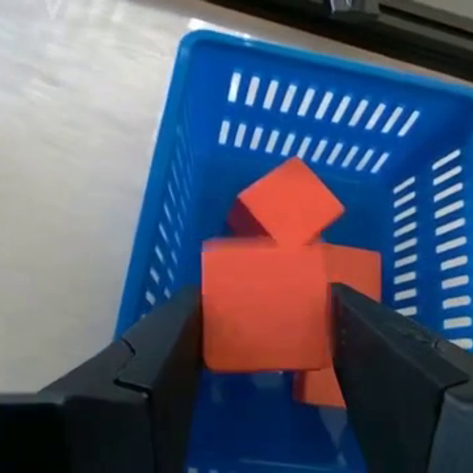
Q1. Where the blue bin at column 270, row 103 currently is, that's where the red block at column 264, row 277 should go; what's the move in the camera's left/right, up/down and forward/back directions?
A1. right 0.7cm, then up 6.1cm, then forward 7.2cm

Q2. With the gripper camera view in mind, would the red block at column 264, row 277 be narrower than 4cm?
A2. yep

